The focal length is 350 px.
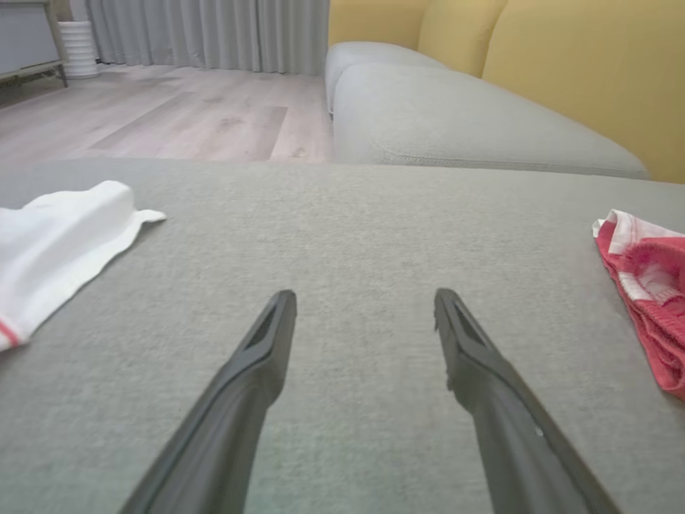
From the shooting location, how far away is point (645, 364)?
0.163 metres

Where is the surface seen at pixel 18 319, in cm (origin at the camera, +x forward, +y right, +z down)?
(17.4, -16.0, 3.1)

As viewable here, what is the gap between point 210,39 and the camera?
3.195m

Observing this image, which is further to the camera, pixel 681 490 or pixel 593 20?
pixel 593 20

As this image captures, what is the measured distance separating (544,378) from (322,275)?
0.129 m

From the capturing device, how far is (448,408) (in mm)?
145

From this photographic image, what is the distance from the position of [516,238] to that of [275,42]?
3.614 meters

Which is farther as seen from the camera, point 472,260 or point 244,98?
point 244,98

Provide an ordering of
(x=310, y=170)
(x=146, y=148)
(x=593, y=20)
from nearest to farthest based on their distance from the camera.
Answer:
(x=310, y=170)
(x=593, y=20)
(x=146, y=148)

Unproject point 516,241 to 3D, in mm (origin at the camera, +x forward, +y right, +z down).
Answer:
(248, 128, -11)

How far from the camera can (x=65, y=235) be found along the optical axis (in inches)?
8.38

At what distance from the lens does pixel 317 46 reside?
3248 mm

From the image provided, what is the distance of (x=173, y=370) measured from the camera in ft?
0.513

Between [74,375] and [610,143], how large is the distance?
88.4 cm

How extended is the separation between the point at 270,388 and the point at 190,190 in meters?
0.267

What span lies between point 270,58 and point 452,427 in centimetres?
373.8

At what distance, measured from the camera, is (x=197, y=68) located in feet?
10.669

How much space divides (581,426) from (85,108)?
2.507 m

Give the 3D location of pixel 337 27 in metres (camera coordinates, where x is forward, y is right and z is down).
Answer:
(2.435, -0.029, -1.573)

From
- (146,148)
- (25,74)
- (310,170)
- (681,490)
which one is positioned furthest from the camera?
(25,74)

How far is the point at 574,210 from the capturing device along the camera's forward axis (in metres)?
0.297

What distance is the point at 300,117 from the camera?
80.30 inches

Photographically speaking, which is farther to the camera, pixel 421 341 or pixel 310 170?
pixel 310 170
